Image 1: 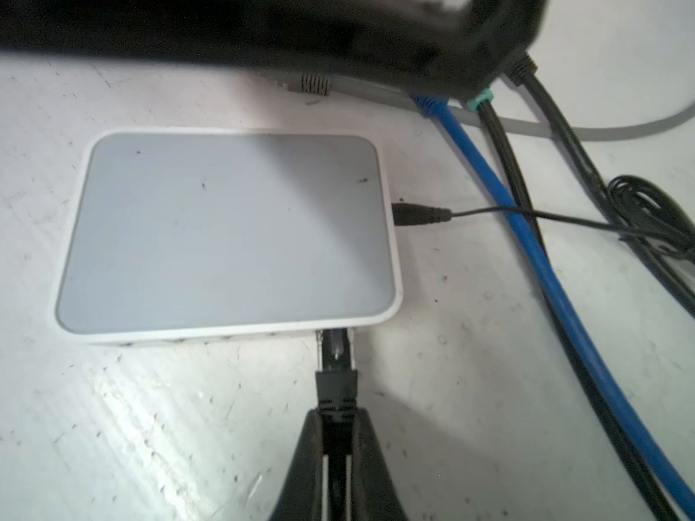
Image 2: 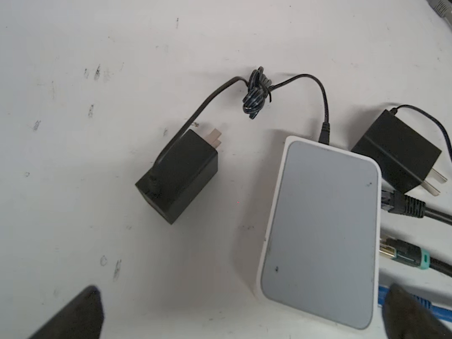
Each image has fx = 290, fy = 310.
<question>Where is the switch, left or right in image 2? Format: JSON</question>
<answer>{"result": "right"}</answer>
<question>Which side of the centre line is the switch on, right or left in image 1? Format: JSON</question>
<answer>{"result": "left"}</answer>
